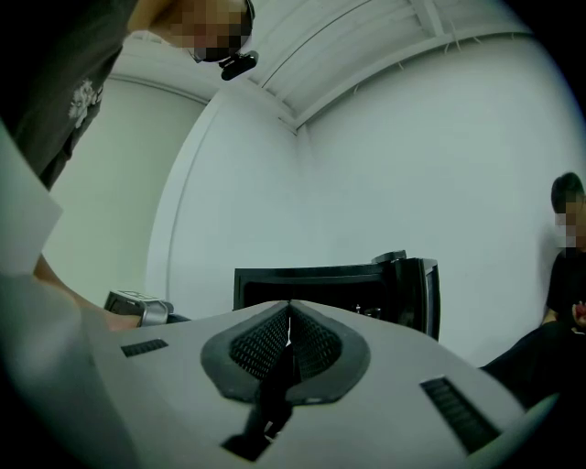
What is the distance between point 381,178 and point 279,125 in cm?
123.3

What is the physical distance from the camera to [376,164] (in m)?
0.849

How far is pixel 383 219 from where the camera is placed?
794 millimetres

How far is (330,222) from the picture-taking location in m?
1.051

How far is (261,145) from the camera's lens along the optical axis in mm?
1055

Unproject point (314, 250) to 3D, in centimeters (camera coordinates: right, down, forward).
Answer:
(16.9, 13.3, 109.4)

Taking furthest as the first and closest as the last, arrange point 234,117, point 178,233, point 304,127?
point 304,127
point 234,117
point 178,233

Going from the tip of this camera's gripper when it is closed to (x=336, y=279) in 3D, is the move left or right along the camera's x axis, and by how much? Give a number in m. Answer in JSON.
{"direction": "right", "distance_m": 0.093}

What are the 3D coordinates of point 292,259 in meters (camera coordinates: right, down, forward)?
(-0.006, 0.190, 1.005)

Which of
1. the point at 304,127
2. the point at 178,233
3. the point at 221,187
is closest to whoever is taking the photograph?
the point at 178,233

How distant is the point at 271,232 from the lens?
3.072 ft

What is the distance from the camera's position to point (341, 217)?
3.269ft

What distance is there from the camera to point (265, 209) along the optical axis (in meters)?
0.940

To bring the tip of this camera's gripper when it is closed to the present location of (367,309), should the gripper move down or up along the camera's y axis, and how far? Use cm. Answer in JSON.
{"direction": "down", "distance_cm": 11.3}

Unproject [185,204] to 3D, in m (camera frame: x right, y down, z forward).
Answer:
(-0.557, -0.151, 0.600)

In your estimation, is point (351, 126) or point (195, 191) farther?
point (351, 126)

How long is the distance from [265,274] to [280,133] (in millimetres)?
1526

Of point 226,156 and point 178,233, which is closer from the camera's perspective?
point 178,233

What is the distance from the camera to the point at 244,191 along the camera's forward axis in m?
0.858

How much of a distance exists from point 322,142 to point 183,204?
4.267ft

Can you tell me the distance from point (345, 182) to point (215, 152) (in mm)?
963

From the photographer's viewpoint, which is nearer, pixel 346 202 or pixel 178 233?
pixel 178 233

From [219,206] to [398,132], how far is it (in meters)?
1.326

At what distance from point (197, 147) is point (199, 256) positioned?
0.669 meters

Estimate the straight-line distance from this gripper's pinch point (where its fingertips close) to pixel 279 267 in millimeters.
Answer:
830

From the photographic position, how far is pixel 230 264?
70.4cm

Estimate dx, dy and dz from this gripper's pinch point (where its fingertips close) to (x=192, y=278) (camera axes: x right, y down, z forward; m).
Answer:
(-0.474, 0.158, 0.454)
